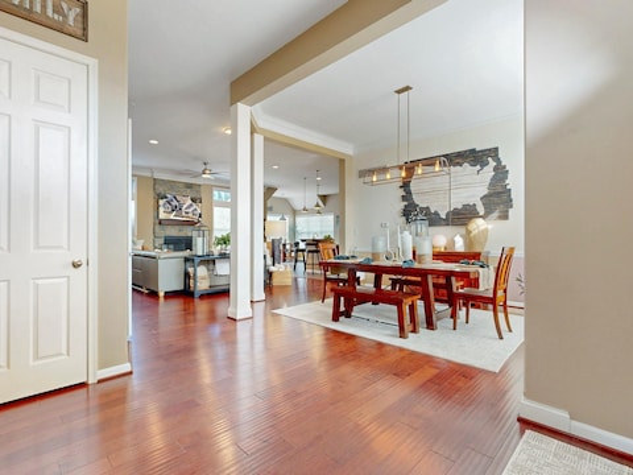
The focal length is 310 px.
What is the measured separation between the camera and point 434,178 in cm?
568

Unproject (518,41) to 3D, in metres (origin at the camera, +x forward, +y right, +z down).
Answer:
(3.06, 1.94, -1.89)

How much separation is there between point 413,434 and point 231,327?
7.84 ft

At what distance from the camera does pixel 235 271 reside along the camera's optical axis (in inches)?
154

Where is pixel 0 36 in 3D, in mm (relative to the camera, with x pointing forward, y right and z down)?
(1809, -1917, -1218)

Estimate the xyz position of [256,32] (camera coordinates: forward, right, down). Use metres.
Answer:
(2.99, -0.59, -1.99)

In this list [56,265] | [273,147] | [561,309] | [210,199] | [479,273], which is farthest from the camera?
[210,199]

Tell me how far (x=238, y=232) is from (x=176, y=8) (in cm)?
231

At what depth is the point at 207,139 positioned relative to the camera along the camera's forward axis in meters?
6.23

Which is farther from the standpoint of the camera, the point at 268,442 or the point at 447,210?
the point at 447,210

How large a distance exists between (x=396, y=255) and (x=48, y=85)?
377cm

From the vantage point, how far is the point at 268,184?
11.0 meters

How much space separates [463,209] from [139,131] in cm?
603

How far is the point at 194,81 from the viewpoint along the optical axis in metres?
3.89

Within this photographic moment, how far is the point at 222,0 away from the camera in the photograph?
2563 mm

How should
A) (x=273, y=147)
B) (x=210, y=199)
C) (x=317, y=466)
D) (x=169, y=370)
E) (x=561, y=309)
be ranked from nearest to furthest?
1. (x=317, y=466)
2. (x=561, y=309)
3. (x=169, y=370)
4. (x=273, y=147)
5. (x=210, y=199)

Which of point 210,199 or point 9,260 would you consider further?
point 210,199

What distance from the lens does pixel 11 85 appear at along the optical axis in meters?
1.84

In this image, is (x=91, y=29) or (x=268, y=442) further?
(x=91, y=29)

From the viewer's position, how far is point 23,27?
190 centimetres

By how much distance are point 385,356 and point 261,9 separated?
320cm

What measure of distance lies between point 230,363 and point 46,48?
256 centimetres

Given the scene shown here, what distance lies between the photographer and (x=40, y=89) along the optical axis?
1.95m
